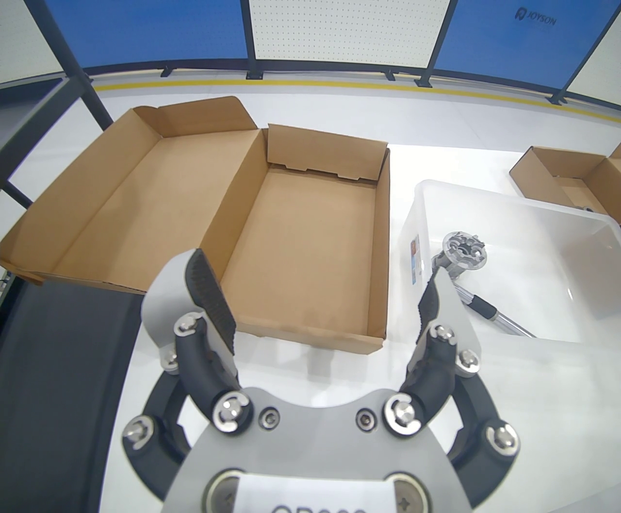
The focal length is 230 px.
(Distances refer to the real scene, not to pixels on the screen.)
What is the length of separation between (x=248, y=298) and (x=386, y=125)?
1568 mm

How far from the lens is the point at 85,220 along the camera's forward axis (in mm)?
316

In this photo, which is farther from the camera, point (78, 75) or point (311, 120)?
point (311, 120)

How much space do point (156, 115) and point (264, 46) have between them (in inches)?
64.51

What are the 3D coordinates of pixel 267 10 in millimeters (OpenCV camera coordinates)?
(-260, -1526, 1328)

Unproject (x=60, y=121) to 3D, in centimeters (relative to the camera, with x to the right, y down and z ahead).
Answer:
(-159.4, -87.5, 133.9)

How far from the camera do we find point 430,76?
1779 mm

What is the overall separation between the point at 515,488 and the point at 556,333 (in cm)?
20.6

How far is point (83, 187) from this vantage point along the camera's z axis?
314 millimetres

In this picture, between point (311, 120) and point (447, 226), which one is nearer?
point (447, 226)

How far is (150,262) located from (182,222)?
0.06 meters

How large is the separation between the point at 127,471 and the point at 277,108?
1.73 m

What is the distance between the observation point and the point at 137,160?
380 mm

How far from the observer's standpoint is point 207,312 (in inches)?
3.66

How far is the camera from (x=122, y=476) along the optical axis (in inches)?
8.16

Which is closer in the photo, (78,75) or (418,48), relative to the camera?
(78,75)

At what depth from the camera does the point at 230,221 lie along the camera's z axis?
320mm

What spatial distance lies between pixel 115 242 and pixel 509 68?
284.3 centimetres

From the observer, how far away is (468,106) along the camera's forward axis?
1665 millimetres

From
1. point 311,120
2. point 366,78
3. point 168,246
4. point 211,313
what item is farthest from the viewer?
point 366,78

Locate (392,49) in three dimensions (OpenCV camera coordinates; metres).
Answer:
(0.600, -1.502, 1.587)

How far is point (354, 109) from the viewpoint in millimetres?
1515

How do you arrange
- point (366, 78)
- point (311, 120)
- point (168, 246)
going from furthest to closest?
point (366, 78), point (311, 120), point (168, 246)
